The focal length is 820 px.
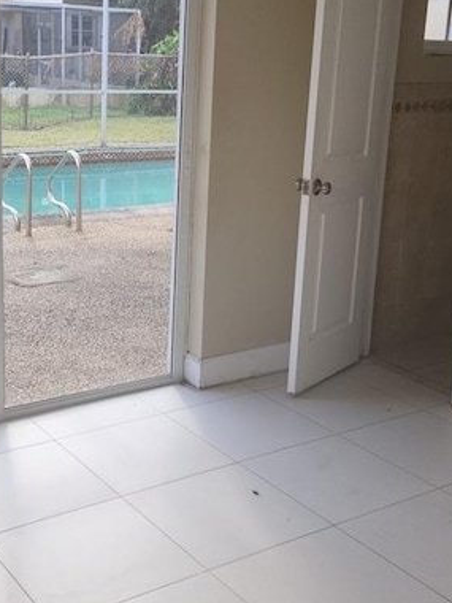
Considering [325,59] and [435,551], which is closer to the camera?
[435,551]

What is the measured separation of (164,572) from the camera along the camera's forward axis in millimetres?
2381

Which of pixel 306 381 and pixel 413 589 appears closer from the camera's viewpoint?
pixel 413 589

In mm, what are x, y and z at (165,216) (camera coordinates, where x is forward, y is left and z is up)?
(6090, 454, 634)

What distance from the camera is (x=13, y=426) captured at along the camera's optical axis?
3207 mm

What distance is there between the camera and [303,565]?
246 centimetres

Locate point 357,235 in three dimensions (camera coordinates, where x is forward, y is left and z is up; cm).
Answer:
(381, -59, 30)

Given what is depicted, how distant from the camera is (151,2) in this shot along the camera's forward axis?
341 centimetres

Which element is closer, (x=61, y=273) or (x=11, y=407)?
(x=11, y=407)

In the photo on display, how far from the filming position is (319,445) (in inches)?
127

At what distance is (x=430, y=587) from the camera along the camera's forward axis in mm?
2405

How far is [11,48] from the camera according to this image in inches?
116

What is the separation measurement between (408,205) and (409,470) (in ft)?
5.07

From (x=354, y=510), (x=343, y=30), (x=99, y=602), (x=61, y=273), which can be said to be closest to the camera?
(x=99, y=602)

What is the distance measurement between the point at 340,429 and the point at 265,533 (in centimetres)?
85

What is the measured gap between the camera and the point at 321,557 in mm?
2505

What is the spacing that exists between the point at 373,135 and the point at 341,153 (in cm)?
32

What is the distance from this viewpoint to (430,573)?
2472 millimetres

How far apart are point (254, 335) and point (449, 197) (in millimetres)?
1332

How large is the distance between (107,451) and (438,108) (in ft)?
7.71

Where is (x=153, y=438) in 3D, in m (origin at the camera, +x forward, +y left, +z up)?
(3.18, 0.28, -0.52)

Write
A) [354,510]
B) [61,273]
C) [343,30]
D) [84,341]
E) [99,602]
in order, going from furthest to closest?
[61,273] > [84,341] > [343,30] > [354,510] > [99,602]

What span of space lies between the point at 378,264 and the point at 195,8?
1576 millimetres
